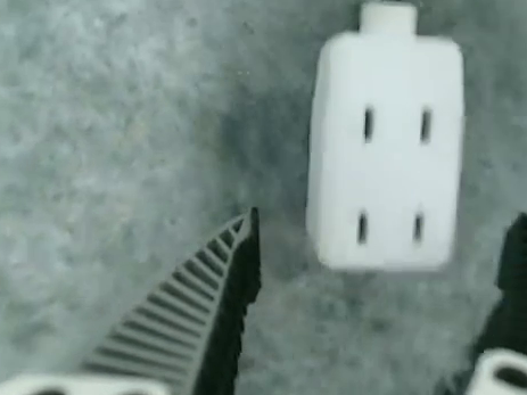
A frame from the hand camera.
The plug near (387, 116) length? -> 0.058 m.
